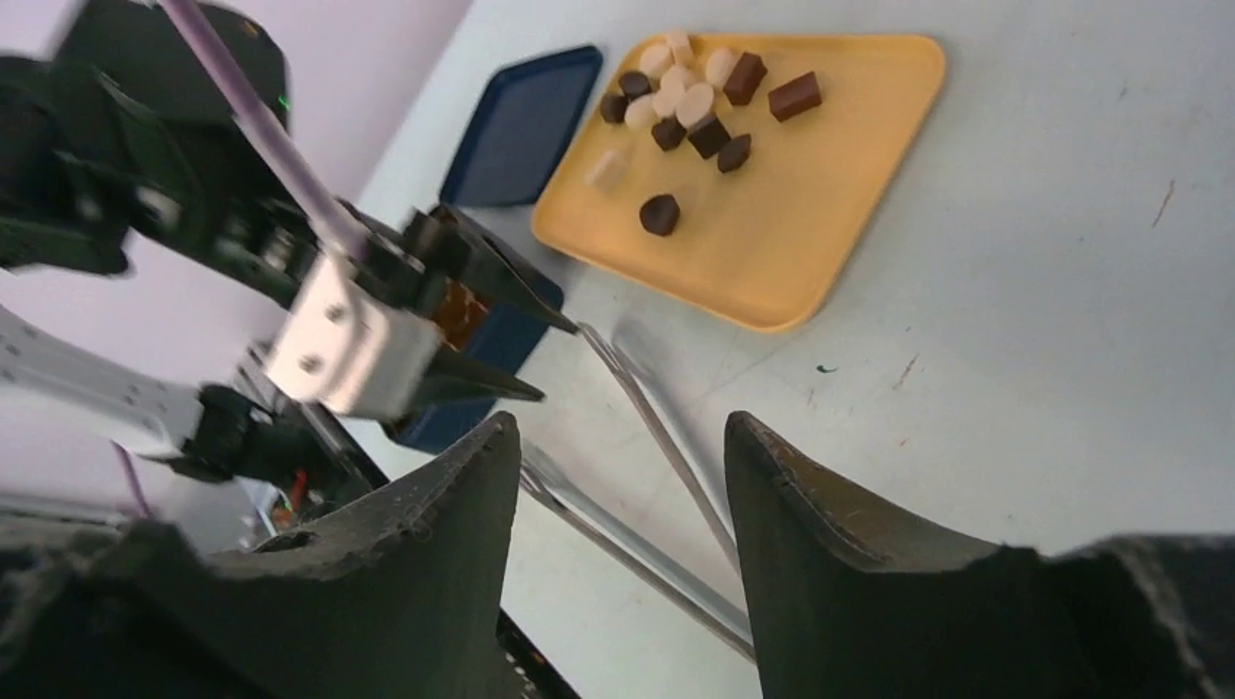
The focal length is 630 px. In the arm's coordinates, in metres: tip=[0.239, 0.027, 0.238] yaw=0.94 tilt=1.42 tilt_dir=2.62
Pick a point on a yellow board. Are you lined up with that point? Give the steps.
Yellow board: pixel (752, 255)
Spot straight below the gripper: (889, 563)
Gap right in the picture ≈ -0.048 m
Gap up in the picture ≈ 0.209 m
Picture right, in the arm's axes = (cos(yaw), sin(yaw)) = (cos(0.94), sin(0.94)) = (0.590, 0.808)
Picture up, in the arm's axes = (-sin(yaw), cos(yaw)) = (-0.808, 0.590)
Move = gap right * picture right + gap up * picture up = -0.048 * (0.590, 0.808) + 0.209 * (-0.808, 0.590) = (-0.197, 0.085) m
New position = tip + move = (0.239, 0.027) + (-0.197, 0.085) = (0.042, 0.112) m
Distance to move = sqrt((-0.197)^2 + 0.085^2) = 0.215 m
Lined up (within 0.02 m)? 0.215 >= 0.02, so no
